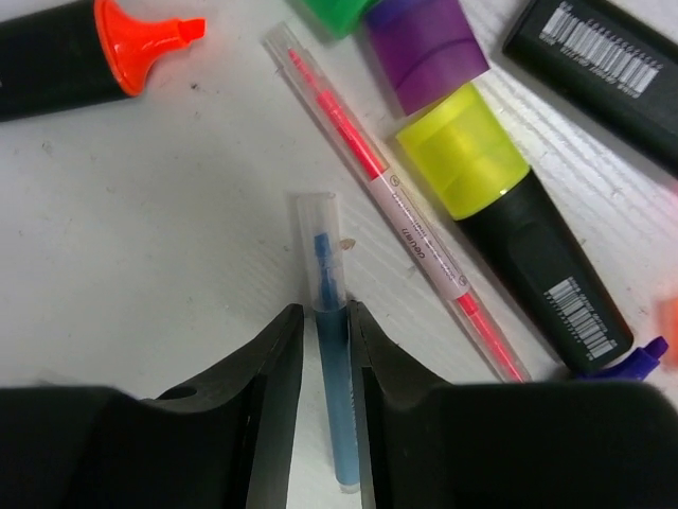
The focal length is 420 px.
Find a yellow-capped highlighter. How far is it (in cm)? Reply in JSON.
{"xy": [498, 212], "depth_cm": 12.2}
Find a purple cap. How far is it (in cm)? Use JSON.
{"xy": [429, 48], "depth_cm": 11.1}
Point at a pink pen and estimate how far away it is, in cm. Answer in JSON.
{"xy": [403, 212], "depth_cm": 13.8}
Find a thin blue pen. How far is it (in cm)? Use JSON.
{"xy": [331, 361], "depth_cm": 15.1}
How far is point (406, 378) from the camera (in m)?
0.082
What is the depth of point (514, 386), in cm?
3.4
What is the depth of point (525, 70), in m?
0.120
